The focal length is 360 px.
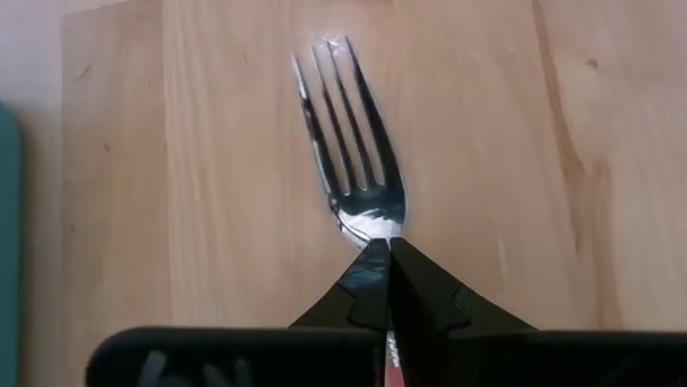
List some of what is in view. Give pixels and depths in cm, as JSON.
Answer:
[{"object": "fork", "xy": [372, 204], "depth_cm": 12.5}]

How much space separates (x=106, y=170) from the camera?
0.488 feet

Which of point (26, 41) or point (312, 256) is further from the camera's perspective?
point (26, 41)

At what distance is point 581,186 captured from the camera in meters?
0.114

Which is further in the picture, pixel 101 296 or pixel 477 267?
pixel 101 296

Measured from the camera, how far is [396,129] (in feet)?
0.419

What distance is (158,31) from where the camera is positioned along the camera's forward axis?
151mm

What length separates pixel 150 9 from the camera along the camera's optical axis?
153 mm

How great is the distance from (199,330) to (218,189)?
4.21 inches

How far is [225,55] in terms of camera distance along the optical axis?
0.144 meters

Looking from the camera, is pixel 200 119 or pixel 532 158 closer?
pixel 532 158

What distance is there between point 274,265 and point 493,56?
0.349 feet

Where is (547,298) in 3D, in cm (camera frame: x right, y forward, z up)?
(6.4, 11.1, -3.3)

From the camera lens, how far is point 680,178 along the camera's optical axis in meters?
0.108

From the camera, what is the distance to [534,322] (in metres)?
0.111

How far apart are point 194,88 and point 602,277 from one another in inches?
6.26

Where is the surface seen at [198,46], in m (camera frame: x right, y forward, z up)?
(-0.058, 0.147, 0.059)

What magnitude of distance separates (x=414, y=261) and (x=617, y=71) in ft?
0.316
